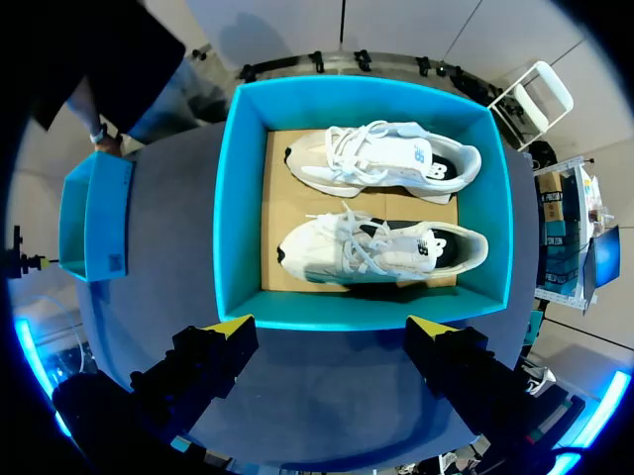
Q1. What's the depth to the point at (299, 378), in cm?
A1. 34.4

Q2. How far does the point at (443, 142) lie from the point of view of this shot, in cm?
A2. 25.2

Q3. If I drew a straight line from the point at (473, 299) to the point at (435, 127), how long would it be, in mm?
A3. 289

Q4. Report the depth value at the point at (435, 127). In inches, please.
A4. 11.4

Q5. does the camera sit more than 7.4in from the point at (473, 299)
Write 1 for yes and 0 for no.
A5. 1

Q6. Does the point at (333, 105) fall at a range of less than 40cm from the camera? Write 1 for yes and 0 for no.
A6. 1

